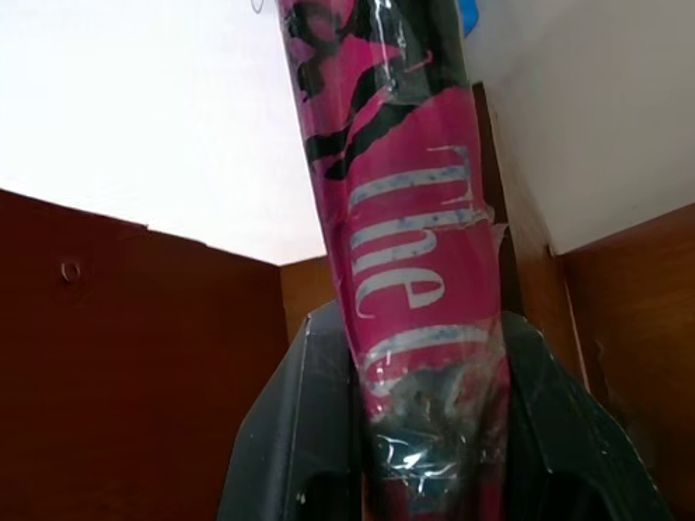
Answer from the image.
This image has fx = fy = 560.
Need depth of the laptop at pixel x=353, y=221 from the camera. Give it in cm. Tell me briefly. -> I'd need a view that shows the laptop, and this one doesn't.
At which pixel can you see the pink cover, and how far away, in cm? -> x=407, y=203, 6.2 centimetres
